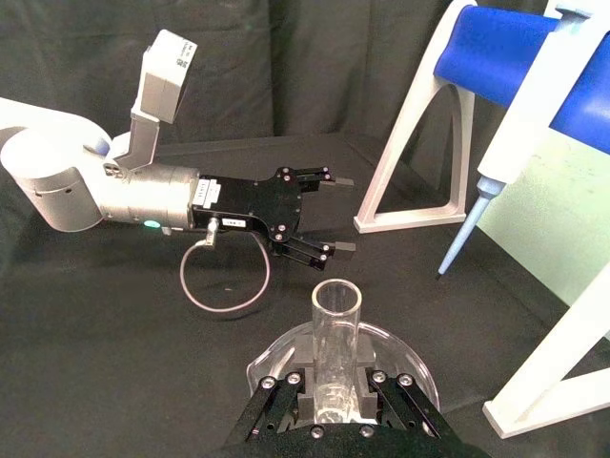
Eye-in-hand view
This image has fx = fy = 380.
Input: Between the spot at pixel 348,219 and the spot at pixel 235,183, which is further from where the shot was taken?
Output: the spot at pixel 348,219
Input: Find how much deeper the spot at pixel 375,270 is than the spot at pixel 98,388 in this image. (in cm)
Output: about 14.7 centimetres
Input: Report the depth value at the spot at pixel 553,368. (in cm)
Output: about 25.8 centimetres
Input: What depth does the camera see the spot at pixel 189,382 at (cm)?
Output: about 32.0 centimetres
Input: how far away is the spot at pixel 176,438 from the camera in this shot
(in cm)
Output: about 28.2 centimetres
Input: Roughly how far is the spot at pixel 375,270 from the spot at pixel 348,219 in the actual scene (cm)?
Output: about 10.4 centimetres
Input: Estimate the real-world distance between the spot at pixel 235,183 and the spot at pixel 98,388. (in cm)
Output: about 21.1 centimetres
